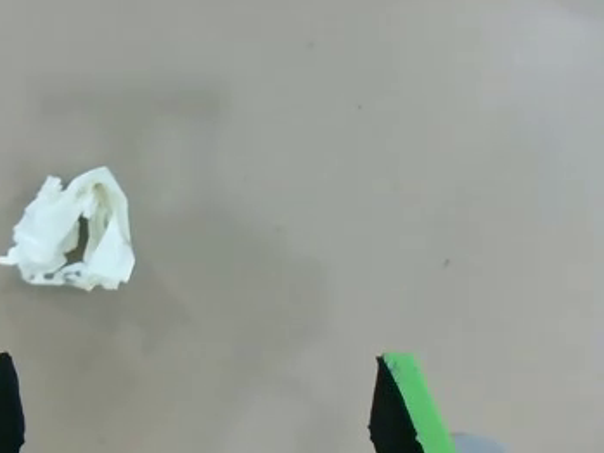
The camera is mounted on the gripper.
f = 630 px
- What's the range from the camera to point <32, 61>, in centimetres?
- 24.9 cm
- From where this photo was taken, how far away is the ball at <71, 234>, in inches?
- 9.5 in
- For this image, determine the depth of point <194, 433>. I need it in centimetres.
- 28.2 cm
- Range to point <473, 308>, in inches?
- 12.7 in
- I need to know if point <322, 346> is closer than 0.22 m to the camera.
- no
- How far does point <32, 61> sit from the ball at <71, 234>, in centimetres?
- 8.0 cm
